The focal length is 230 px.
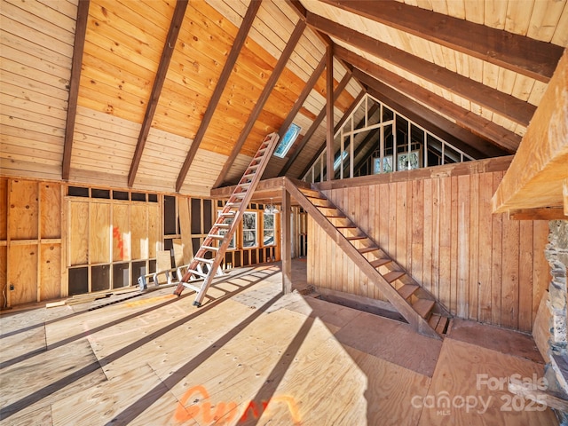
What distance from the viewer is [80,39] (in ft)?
9.82

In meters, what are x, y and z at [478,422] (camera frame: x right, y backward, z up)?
(1.41, -1.67, -1.52)

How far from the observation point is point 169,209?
5.97m

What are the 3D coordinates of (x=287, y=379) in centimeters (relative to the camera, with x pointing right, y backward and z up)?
(4, -212, -153)

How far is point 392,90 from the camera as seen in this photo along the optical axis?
471cm

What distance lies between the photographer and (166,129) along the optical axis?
176 inches

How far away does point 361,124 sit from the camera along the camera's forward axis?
23.9 feet

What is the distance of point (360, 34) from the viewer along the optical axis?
3.15 m

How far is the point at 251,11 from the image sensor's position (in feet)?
12.1

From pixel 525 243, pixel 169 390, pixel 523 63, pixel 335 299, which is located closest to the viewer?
pixel 523 63

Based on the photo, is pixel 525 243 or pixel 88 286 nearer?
pixel 525 243

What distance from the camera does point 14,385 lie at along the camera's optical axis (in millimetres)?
2094

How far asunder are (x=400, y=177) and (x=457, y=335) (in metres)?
2.38

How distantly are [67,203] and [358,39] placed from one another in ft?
18.9

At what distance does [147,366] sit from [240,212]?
2876mm

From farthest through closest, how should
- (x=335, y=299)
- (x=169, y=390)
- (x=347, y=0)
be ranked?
(x=335, y=299)
(x=347, y=0)
(x=169, y=390)

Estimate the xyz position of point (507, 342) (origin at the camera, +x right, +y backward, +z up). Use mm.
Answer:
(2621, -2701, -1516)

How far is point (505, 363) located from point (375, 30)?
382cm

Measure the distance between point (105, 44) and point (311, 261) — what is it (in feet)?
16.4

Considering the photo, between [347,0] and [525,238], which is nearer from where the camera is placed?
[347,0]

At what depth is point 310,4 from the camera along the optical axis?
3598 mm

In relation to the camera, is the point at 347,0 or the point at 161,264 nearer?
the point at 347,0

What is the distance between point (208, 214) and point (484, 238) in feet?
20.5
